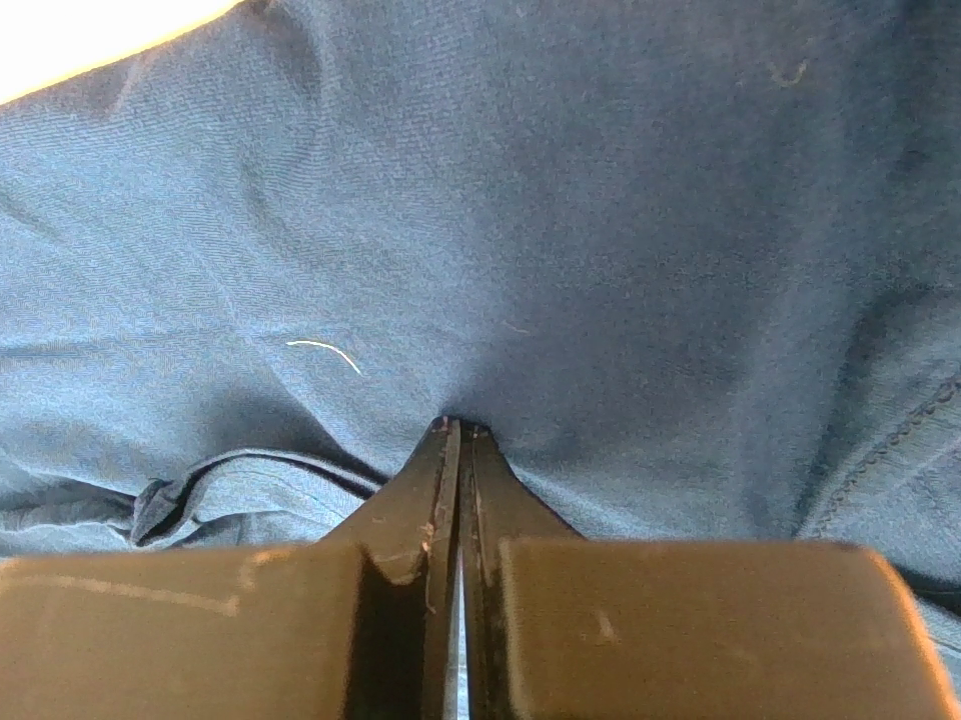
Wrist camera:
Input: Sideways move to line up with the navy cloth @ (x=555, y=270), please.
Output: For the navy cloth @ (x=555, y=270): 16 mm right.
